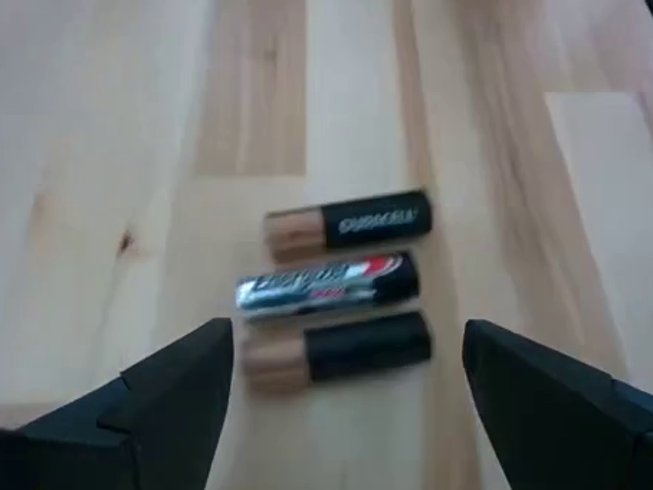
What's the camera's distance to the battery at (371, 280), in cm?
I'd estimate 12.7 cm.
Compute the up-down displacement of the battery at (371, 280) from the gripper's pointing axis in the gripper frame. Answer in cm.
Moving 0.8 cm up aligns it.
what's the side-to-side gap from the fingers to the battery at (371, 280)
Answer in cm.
Looks like 0.7 cm to the right.
